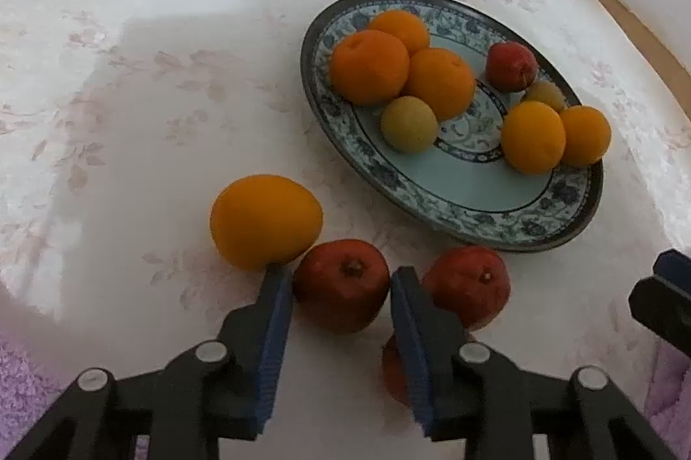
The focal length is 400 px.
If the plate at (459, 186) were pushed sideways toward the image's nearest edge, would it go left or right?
right
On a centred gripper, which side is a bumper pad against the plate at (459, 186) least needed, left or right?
left
